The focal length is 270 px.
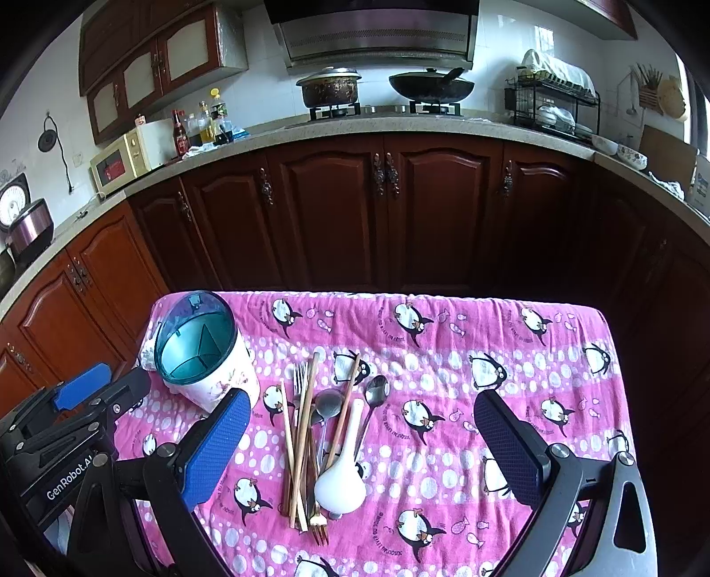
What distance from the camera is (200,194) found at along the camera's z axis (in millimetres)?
888

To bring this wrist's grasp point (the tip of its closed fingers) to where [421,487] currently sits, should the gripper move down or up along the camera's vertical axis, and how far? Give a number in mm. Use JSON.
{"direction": "down", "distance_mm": 151}

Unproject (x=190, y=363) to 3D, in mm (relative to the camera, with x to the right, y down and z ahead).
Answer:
(-226, 65, 318)

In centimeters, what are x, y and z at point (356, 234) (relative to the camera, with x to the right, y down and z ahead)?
(-0.6, -30.0, 98.7)

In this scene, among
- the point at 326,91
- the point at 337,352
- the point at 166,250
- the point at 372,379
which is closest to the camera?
the point at 372,379

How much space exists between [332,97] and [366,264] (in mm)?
684

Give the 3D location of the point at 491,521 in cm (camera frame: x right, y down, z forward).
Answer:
(14.3, 21.9, 20.4)

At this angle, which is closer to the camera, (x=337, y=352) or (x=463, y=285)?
(x=337, y=352)

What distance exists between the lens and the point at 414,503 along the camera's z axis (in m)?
0.237

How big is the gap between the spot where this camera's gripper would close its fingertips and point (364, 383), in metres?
0.240

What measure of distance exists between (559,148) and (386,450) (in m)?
1.028

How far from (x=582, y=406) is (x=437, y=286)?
34.80 inches

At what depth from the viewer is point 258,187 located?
87.5cm

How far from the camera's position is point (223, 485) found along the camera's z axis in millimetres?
262

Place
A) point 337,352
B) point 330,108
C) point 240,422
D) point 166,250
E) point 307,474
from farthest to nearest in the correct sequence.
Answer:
1. point 166,250
2. point 330,108
3. point 337,352
4. point 307,474
5. point 240,422

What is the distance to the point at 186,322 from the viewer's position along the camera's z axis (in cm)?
32.1

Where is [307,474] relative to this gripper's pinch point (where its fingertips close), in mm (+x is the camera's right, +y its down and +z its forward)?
(-58, 145, 141)

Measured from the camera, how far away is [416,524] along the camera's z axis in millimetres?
219

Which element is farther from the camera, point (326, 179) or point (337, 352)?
point (326, 179)

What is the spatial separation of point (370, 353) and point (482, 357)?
160 millimetres

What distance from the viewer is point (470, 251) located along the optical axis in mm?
973

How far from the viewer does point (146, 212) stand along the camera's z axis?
0.934m

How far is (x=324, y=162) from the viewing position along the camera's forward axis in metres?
0.804

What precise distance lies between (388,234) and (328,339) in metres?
0.681

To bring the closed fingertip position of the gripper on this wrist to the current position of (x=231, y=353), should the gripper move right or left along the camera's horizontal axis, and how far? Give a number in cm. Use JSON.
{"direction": "left", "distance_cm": 14.1}

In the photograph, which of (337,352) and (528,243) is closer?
(337,352)

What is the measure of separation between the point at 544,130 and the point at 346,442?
137.5 centimetres
